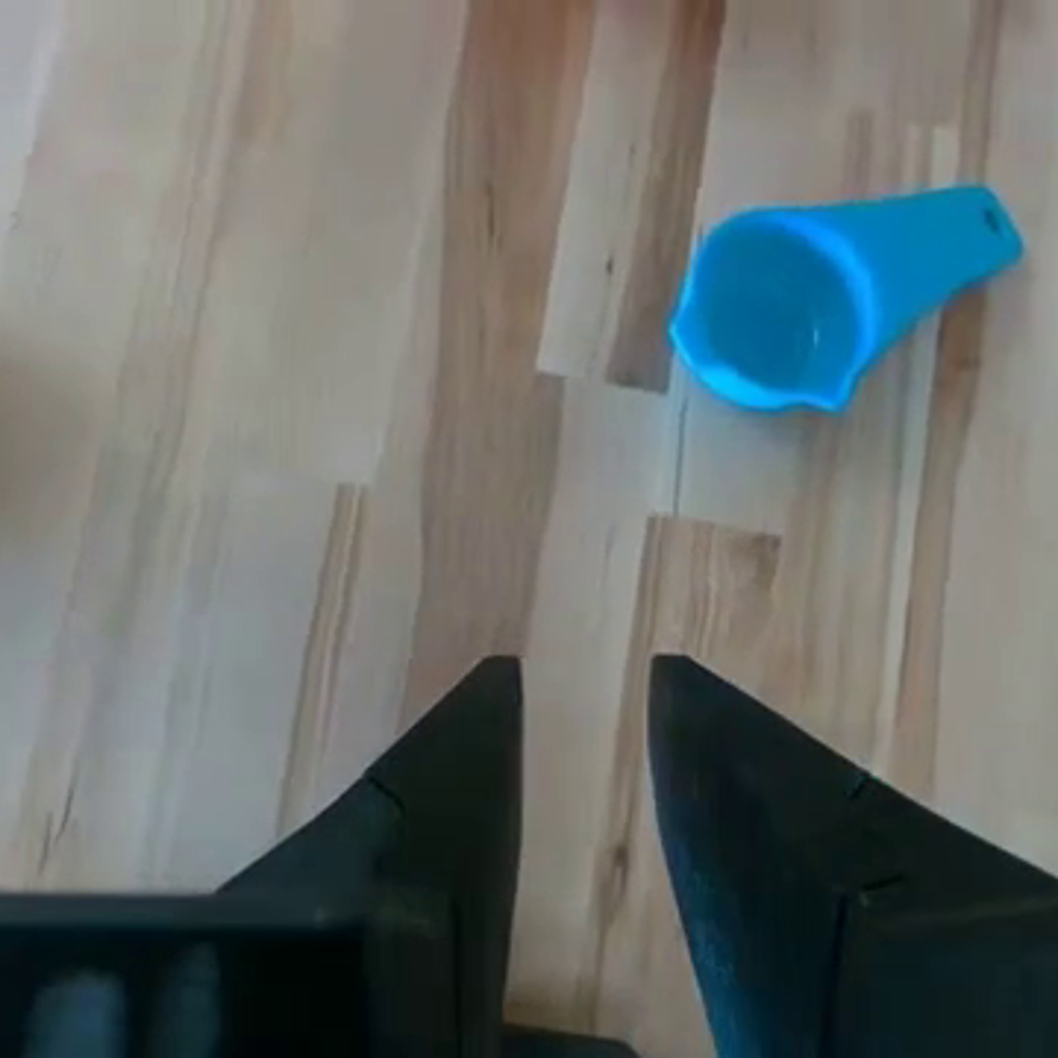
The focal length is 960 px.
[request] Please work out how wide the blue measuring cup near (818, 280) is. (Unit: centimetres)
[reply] Approximately 5cm.
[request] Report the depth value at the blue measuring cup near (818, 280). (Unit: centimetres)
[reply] 29cm from the camera.
